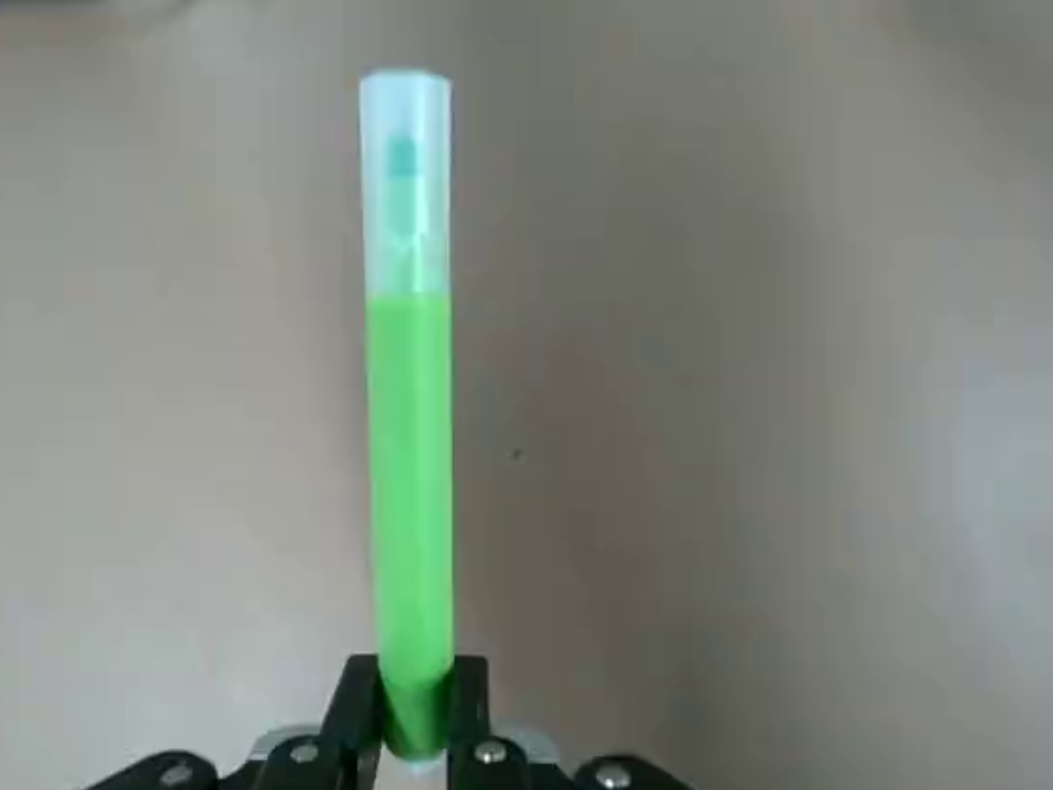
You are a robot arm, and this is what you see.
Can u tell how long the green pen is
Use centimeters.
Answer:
roughly 12.6 cm
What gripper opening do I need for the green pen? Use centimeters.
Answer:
roughly 1.5 cm
